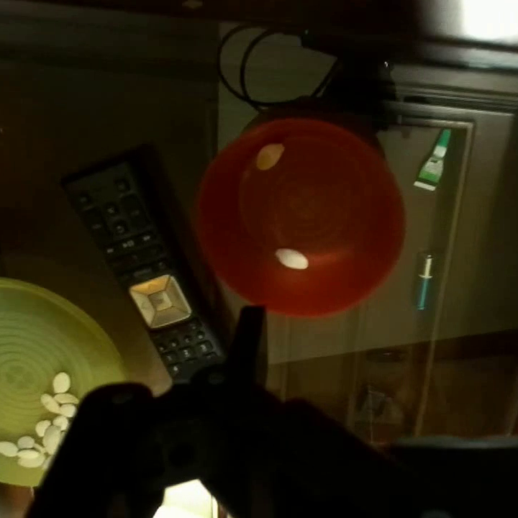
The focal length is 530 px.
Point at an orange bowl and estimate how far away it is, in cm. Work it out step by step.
Location: (309, 208)
Endpoints: (197, 213), (404, 221)
Size in pixels = √((404 - 197)² + (221 - 213)²) = 207 px
Actual size ≈ 12.0 cm
Distance = focal length × actual size / size in pixels = 530 × 12.0 / 207 = 30.7 cm
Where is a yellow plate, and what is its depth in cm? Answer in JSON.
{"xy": [21, 334], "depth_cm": 39.1}
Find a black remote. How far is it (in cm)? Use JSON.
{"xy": [139, 258], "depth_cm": 33.6}
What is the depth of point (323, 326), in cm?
44.8
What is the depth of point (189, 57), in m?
0.32
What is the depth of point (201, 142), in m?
0.34
